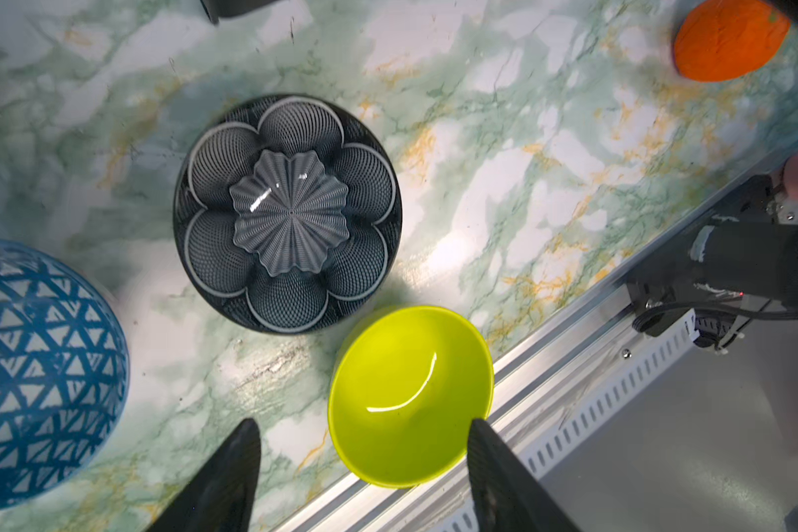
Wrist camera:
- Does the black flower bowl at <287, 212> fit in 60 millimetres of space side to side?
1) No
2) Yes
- 1
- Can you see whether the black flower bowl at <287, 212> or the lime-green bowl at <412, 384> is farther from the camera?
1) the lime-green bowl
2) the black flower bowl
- 1
